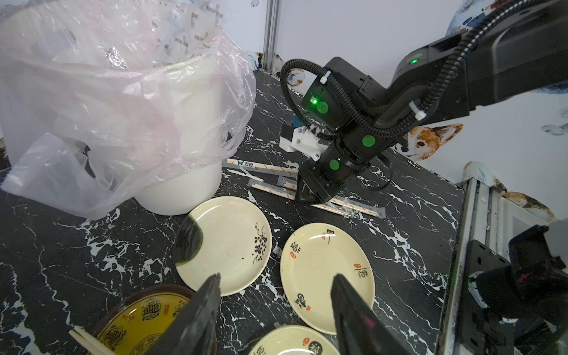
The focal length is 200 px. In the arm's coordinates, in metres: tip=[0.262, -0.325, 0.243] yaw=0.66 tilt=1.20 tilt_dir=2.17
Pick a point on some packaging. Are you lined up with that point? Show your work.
Packaging: at (101, 111)
Where the gripper would land if lowered vertically: (251, 334)
Error right in the picture ≈ -0.148 m
Error up in the picture ≈ 0.121 m
Picture right, in the arm's axes = (cos(yaw), sin(yaw)) = (cos(0.66), sin(0.66)) = (0.790, 0.613)
Picture up, in the arm's axes = (-sin(yaw), cos(yaw)) = (-0.613, 0.790)
Move = error right × picture right + error up × picture up = -0.148 × (0.790, 0.613) + 0.121 × (-0.613, 0.790) = (-0.191, 0.005) m
New position = tip + move = (0.262, -0.325) + (-0.191, 0.005) = (0.071, -0.320) m
Length of the move = √((-0.191)² + 0.005²) = 0.191 m
Lined up (within 0.02 m)? 0.191 ≥ 0.02, so no
